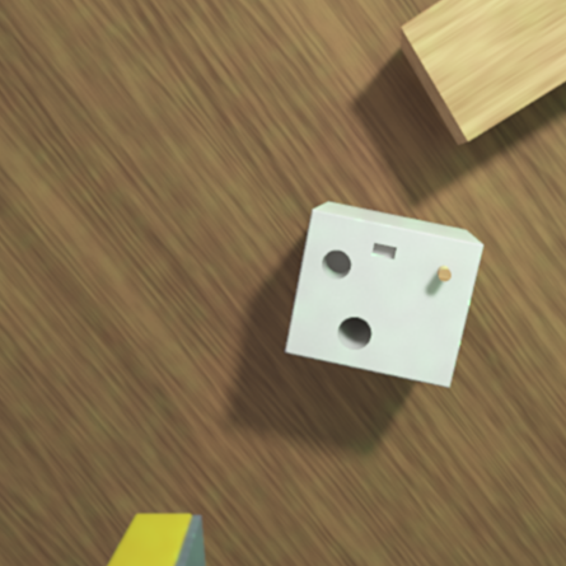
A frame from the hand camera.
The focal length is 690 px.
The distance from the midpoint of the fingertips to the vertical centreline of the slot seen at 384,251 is 3 cm.
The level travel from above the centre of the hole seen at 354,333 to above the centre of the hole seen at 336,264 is 3 cm.
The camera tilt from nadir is 13 degrees.
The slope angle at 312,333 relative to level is 0 degrees.
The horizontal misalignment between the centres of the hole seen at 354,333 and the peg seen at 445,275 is 4 cm.
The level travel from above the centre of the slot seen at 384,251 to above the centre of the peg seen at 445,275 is 2 cm.
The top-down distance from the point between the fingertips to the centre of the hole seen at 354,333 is 2 cm.
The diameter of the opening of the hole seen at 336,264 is 1 cm.
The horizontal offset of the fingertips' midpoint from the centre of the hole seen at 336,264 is 3 cm.
